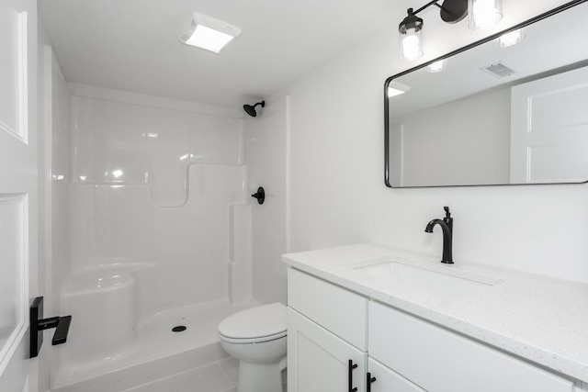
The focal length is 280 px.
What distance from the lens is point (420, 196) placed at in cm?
135

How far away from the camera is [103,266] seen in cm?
237

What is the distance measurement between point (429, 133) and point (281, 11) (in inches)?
36.3

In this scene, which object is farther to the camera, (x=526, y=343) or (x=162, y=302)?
(x=162, y=302)

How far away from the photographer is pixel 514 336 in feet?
1.93

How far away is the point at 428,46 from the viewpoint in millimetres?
1324

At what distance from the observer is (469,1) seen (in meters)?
1.04

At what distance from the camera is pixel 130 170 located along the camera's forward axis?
252 cm

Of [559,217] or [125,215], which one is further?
[125,215]

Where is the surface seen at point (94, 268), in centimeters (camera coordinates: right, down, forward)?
(-165, 60, 234)

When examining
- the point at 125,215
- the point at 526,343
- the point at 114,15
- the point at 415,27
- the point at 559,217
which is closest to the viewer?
the point at 526,343

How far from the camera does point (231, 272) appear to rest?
2.85 meters

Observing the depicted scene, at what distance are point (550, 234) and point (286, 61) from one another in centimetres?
168

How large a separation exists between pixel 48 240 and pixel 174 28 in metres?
1.33

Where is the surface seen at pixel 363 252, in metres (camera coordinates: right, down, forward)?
(0.33, 0.27, 1.35)

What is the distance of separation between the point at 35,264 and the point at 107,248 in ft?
6.45

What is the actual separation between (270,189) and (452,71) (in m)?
1.68

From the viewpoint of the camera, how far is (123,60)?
6.16 feet

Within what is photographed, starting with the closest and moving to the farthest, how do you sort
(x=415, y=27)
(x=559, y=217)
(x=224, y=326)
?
(x=559, y=217), (x=415, y=27), (x=224, y=326)

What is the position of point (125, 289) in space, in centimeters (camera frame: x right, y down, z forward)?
(-127, 70, 213)

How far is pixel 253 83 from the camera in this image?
2271mm

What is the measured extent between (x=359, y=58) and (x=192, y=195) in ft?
6.35

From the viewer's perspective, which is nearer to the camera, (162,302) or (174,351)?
(174,351)
